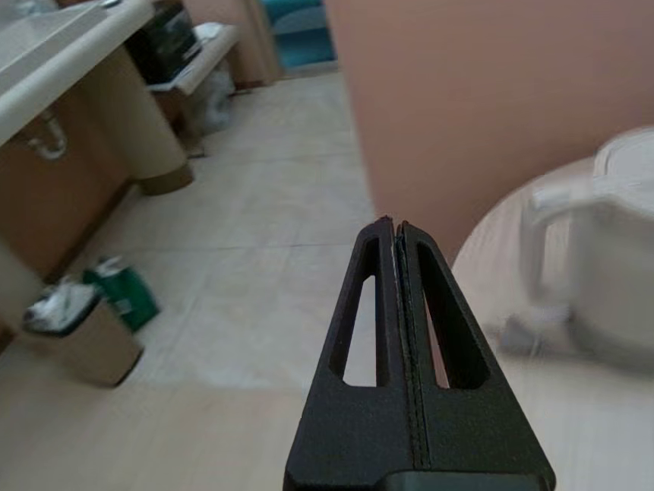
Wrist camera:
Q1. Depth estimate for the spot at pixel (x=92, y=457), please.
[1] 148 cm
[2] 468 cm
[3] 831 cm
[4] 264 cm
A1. 1

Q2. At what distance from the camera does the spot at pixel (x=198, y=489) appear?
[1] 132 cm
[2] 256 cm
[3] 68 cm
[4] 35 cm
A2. 1

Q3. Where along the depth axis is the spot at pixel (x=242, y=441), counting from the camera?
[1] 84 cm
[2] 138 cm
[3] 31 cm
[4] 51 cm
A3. 2

